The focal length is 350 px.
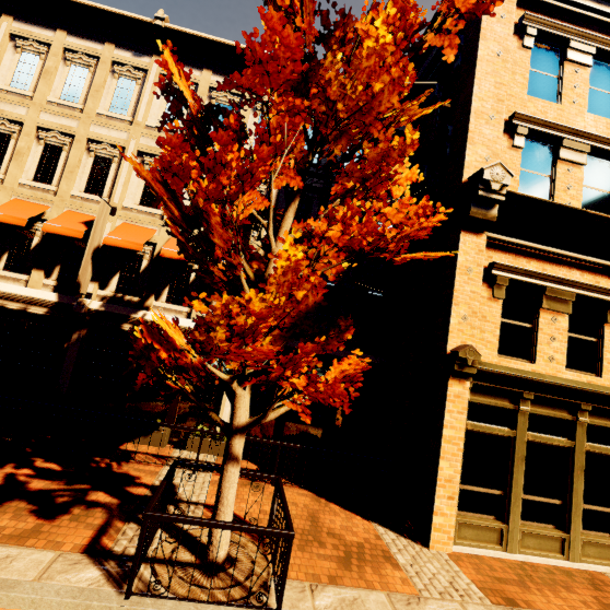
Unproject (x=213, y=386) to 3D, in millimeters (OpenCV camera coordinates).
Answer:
(-2957, 2583, 11265)

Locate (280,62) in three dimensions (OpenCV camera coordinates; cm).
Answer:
(-28, -274, 382)

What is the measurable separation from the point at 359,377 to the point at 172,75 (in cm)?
513

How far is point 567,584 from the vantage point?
739 centimetres

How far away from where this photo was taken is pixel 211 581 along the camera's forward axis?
15.5 feet

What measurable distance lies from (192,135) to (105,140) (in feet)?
26.7

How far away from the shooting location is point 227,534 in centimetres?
559

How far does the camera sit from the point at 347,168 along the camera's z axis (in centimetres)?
586

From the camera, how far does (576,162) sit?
9251mm

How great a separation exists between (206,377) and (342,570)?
6.69 metres

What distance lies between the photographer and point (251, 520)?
7183mm

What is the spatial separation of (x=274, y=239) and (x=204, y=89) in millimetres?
9219

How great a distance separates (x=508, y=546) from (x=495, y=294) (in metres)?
5.50

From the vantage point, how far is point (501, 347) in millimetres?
8688

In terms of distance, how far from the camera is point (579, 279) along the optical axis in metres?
9.11

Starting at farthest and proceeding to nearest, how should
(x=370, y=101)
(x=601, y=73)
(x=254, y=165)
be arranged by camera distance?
(x=601, y=73), (x=370, y=101), (x=254, y=165)

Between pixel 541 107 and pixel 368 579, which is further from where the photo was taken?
pixel 541 107

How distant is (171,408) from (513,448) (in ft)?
30.5

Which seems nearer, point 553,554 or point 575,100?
point 553,554

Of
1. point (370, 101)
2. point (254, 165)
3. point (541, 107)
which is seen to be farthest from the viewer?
point (541, 107)

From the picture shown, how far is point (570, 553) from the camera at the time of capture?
322 inches

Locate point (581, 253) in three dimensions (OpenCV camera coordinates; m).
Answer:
(7.12, -1.37, 9.25)

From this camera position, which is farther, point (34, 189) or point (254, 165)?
point (34, 189)
